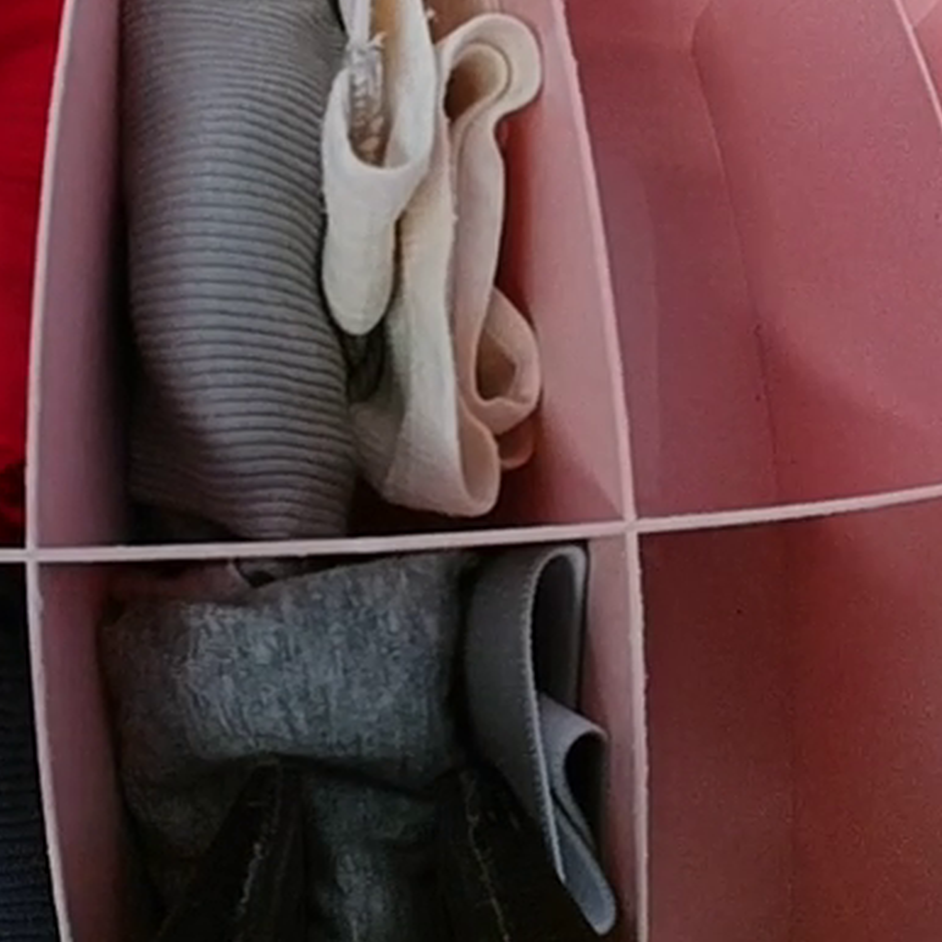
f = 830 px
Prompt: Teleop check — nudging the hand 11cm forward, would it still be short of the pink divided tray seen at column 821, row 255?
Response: No

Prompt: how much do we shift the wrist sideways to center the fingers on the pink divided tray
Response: 8cm right

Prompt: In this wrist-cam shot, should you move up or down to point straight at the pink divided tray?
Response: Up

